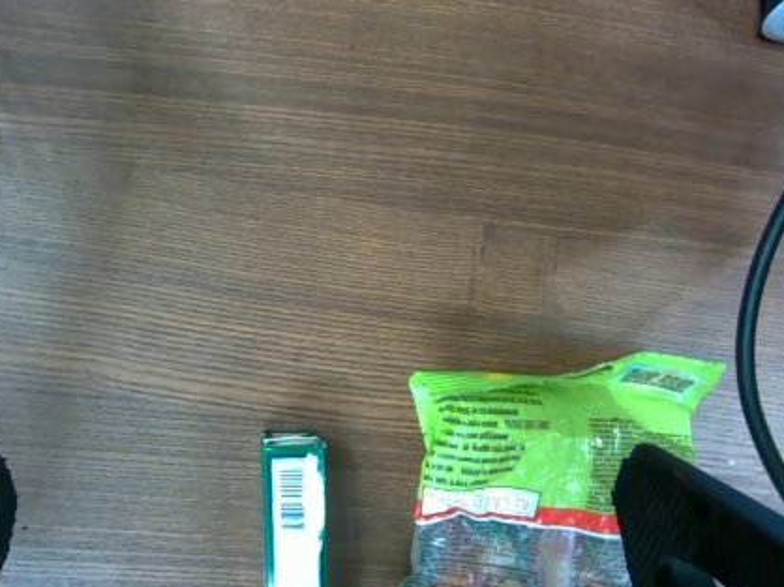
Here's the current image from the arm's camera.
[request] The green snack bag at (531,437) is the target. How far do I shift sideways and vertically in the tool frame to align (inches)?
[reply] The gripper should go 3 inches to the right and 4 inches down.
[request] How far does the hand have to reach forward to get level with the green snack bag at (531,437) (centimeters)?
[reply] About 12 centimeters along the axis.
